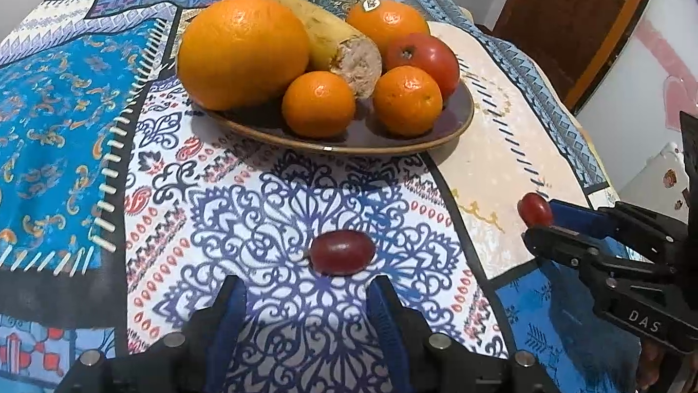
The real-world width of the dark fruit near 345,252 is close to 0.02 metres.
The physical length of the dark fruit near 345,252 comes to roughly 0.03 metres.
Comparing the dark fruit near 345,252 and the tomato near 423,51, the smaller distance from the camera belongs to the dark fruit.
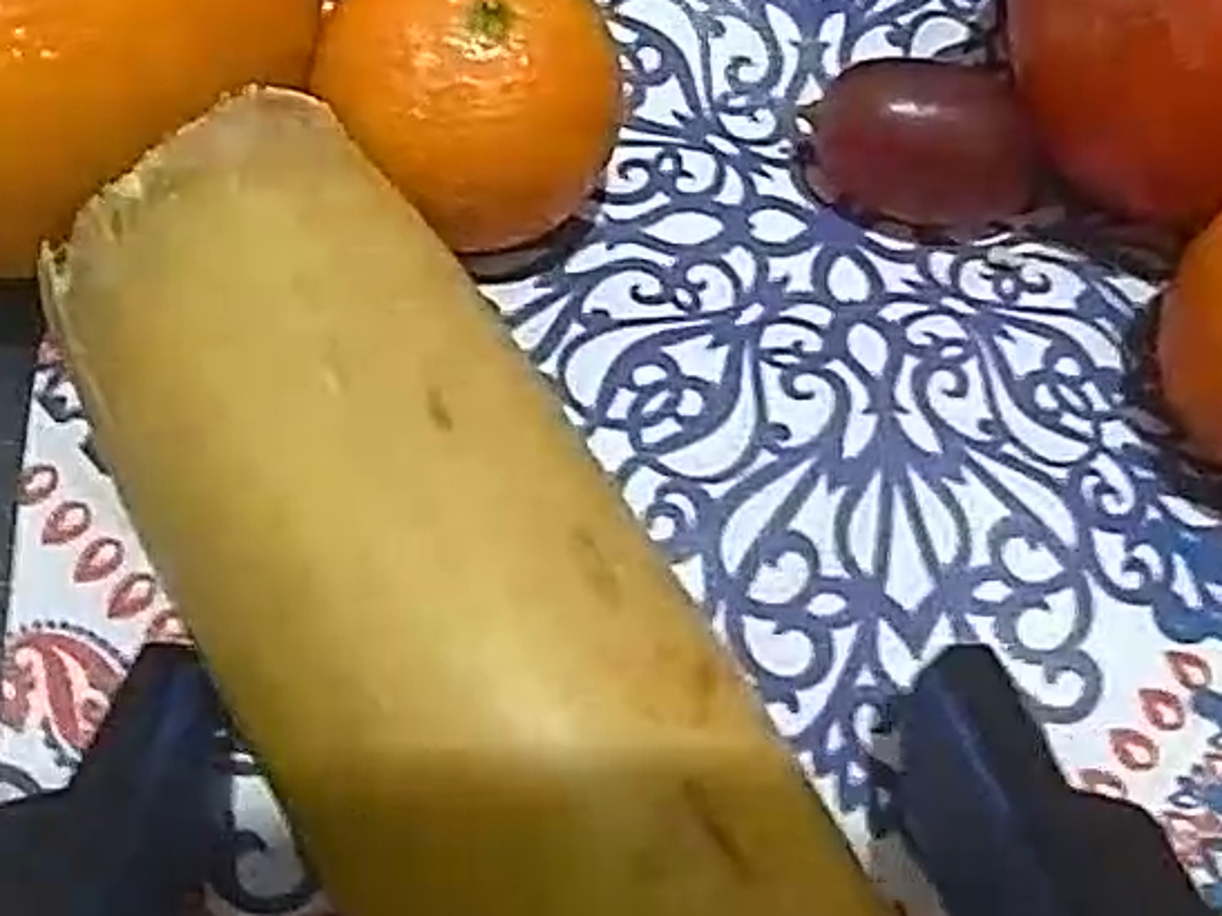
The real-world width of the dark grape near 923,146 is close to 0.03 metres.
